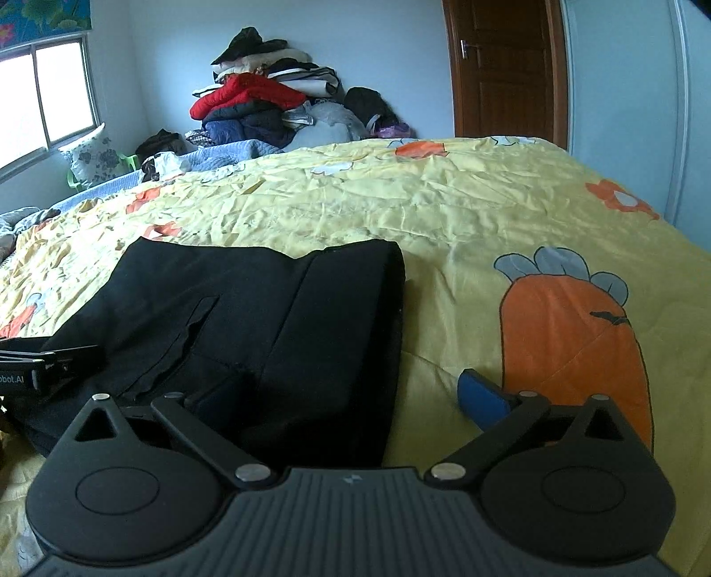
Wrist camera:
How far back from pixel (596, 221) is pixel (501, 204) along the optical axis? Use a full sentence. The distance from the camera to pixel (501, 204) exceeds that to pixel (596, 221) by 2.0in.
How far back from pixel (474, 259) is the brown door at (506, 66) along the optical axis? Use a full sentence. The distance from the camera to the brown door at (506, 66) exceeds that to pixel (474, 259) by 58.8in.
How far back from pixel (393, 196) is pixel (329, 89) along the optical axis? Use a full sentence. The distance from the camera to pixel (329, 89) exceeds that to pixel (393, 196) by 58.0in.
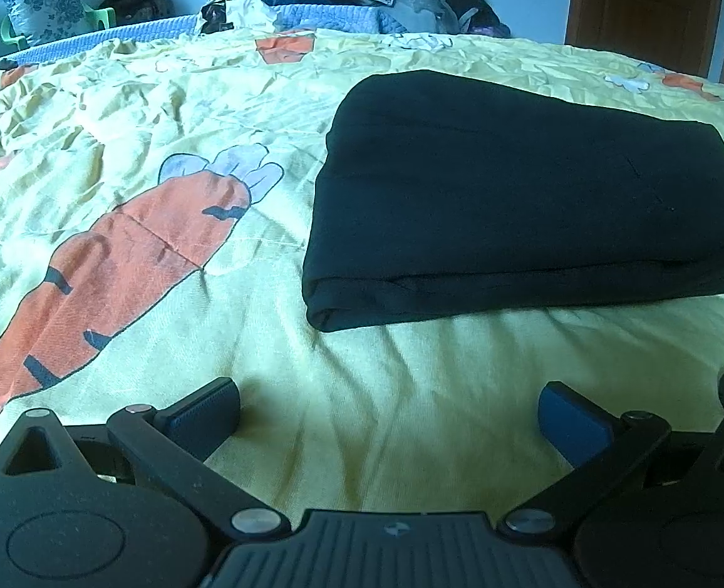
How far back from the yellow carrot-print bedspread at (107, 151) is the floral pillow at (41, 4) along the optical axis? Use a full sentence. The distance from the camera to the floral pillow at (41, 4) exceeds that to the yellow carrot-print bedspread at (107, 151) by 45.1in.
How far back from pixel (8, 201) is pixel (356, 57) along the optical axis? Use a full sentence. The distance from the camera to pixel (356, 57) exceeds that to pixel (8, 201) by 10.0in.
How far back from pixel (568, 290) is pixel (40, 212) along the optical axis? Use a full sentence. The distance from the camera to pixel (40, 212) exceeds that to pixel (568, 290) by 3.0in.
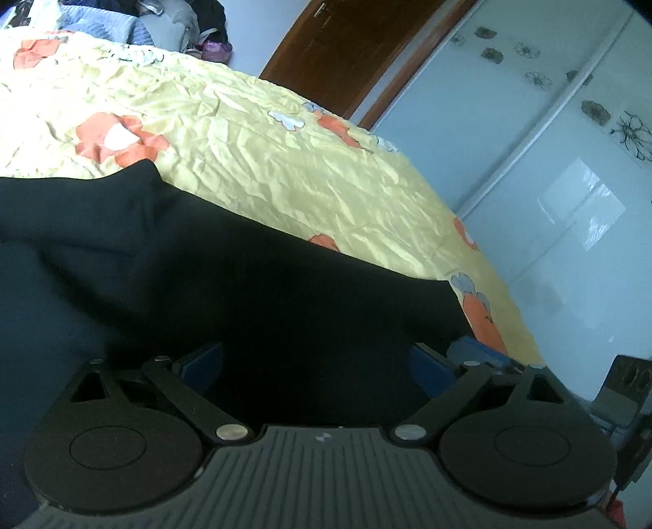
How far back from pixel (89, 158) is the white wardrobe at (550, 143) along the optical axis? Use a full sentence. The distance from the camera to the white wardrobe at (550, 143) exceeds that to pixel (89, 158) by 20.4in.
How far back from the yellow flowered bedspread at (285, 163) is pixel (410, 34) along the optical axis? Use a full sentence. The distance from the camera to pixel (410, 34) exceeds that to the yellow flowered bedspread at (285, 163) by 62.0in.
